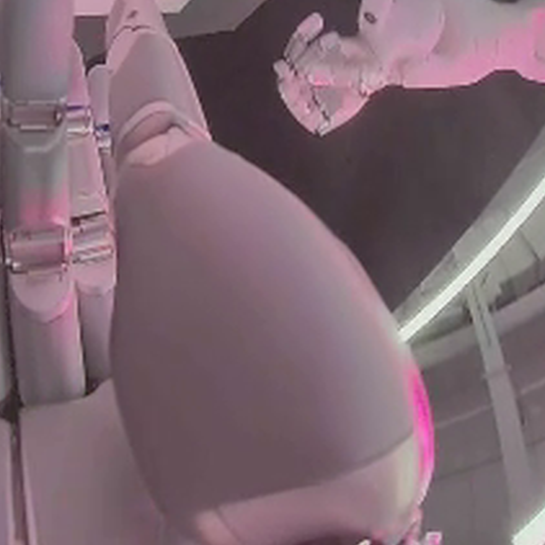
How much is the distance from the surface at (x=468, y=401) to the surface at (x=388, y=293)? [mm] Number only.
1902
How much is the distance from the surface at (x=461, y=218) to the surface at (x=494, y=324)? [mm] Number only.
1854
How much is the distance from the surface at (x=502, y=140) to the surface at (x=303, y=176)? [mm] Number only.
695
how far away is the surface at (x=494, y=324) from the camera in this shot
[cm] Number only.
256.1
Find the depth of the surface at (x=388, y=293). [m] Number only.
1.241
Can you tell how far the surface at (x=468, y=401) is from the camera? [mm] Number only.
2563
